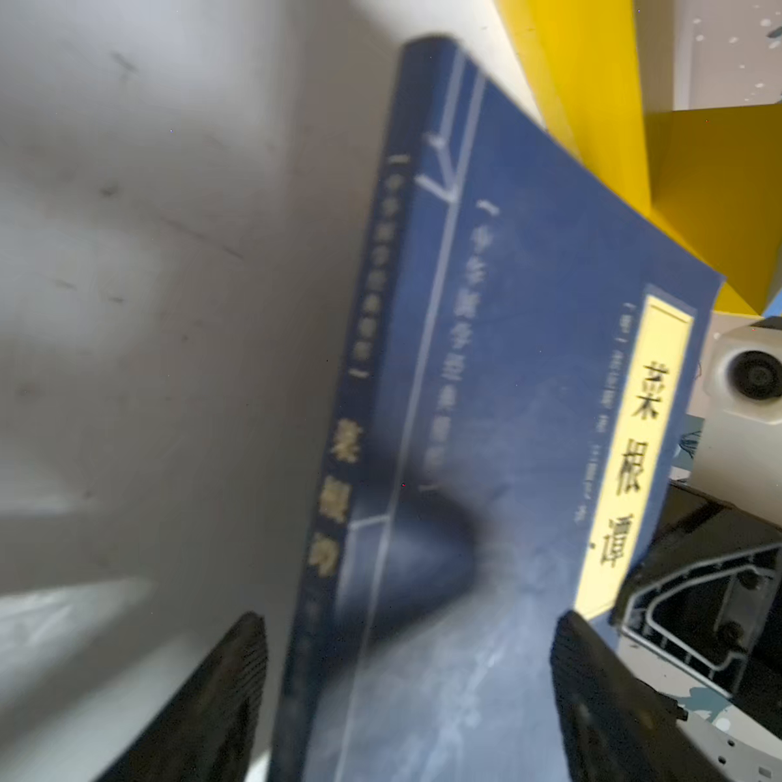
Is the book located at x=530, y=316 farther from or closer to the camera than the yellow label? State which.
(A) closer
(B) farther
-> (A) closer
Determine whether the book must move left or right to become horizontally centred in the image.
(A) right
(B) left
-> (B) left
Should the yellow label be moved right or left so that it lands in the horizontal middle of the photo?
(A) left
(B) right
-> (A) left
Can you tell me whether the gripper should move up or down in the image to get closer to the yellow label?
(A) down
(B) up
-> (B) up
